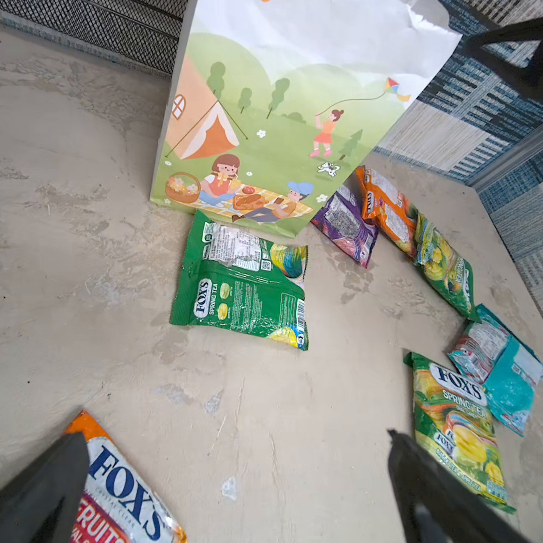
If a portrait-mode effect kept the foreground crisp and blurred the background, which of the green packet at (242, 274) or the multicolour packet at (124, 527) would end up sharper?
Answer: the multicolour packet
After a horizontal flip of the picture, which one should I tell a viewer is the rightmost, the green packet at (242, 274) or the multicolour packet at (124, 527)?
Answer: the multicolour packet
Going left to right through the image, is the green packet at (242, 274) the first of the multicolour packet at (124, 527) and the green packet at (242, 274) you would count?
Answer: no
